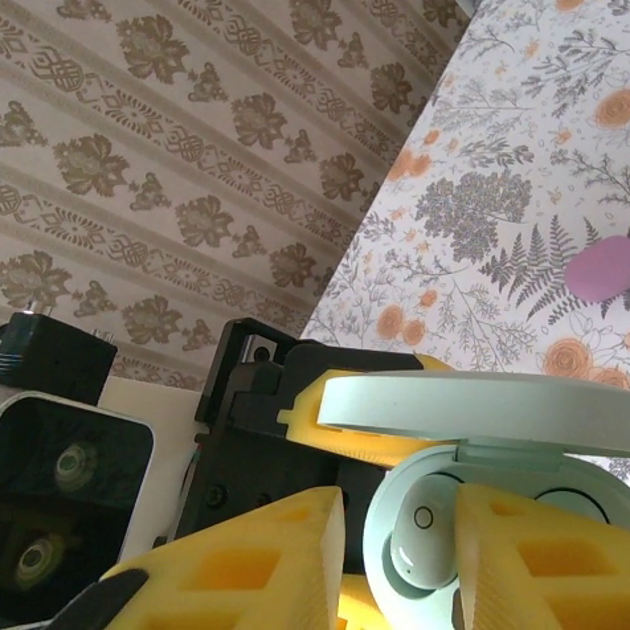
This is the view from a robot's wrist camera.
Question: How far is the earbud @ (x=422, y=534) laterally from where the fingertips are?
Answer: right by 4 millimeters

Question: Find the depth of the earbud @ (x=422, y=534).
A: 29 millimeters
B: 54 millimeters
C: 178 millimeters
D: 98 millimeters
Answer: D

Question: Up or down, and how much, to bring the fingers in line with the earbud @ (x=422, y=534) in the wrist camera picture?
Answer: down by 8 millimeters

